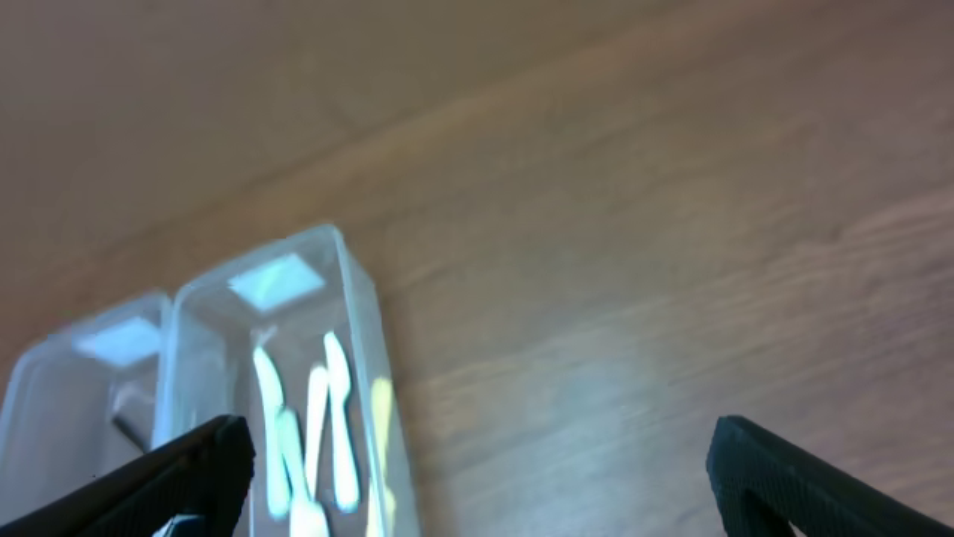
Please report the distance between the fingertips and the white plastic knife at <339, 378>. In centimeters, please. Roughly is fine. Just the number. 42
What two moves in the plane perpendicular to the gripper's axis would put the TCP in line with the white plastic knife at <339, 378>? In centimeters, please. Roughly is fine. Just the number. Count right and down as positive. [-14, 23]
